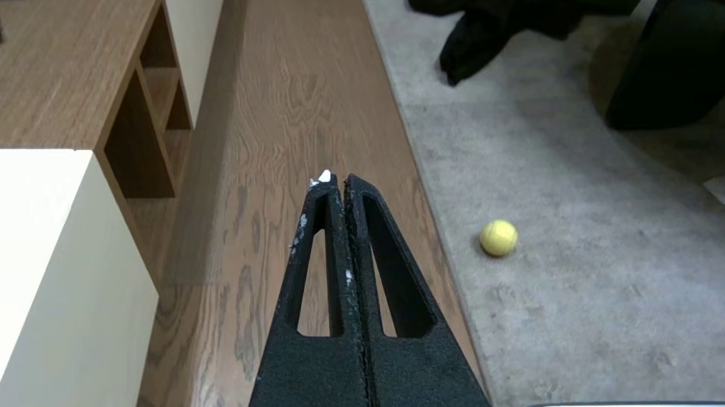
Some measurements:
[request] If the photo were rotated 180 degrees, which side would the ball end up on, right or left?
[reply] Left.
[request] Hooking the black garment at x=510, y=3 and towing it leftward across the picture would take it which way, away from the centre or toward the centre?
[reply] Toward the centre.
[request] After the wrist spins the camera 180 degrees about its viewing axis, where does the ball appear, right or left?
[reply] Left.
